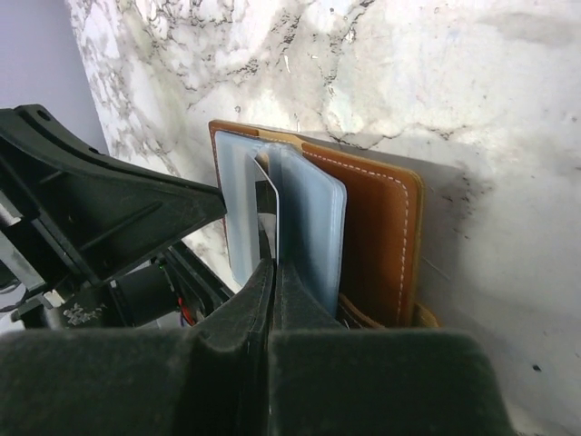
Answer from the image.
Operator: depth from camera for the spot at pixel [490, 84]
Answer in mm. A rough figure will do. Answer in JSON.
Robot: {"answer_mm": 85}
Operator: The spot at pixel [138, 203] and the spot at pixel [296, 225]: distance in mm? A rough figure will do. Answer in JSON.
Robot: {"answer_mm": 104}
Operator: Would you say the spot at pixel [494, 74] sits under 60 mm away from the camera? Answer in JSON.
Robot: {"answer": false}
Operator: From the spot at pixel [489, 19], how far is the spot at pixel [88, 33] in mm? A rough figure will do. Answer in JSON.
Robot: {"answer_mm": 463}
Operator: Need to know the nearer one: the spot at pixel [113, 71] or the spot at pixel [138, 203]. Answer in JSON.
Robot: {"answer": "spot at pixel [138, 203]"}
Operator: Find the depth of the spot at pixel [88, 33]. Answer in mm. A rough figure will do. Answer in JSON.
Robot: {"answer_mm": 407}
Operator: For this image, determine the depth of the spot at pixel [489, 19]. Answer in mm. A rough figure will do. Answer in JSON.
Robot: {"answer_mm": 81}
Operator: Guess how far the spot at pixel [296, 225] is from the lens. Answer in mm. A rough figure will do. Answer in JSON.
Robot: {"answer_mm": 142}
